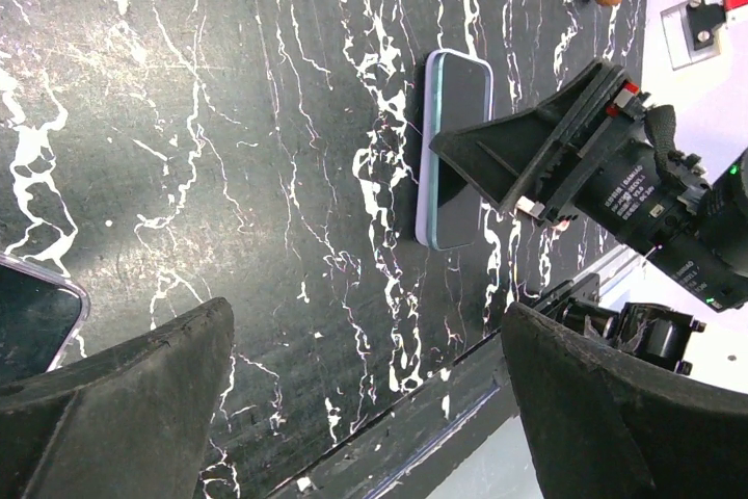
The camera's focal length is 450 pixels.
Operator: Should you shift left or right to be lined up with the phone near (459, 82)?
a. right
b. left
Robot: a
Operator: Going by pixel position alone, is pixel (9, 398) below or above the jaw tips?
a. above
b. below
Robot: b
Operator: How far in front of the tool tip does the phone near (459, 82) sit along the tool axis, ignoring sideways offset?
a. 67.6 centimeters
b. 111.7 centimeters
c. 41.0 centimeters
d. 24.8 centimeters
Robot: d
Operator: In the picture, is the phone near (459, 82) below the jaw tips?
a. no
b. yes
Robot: a
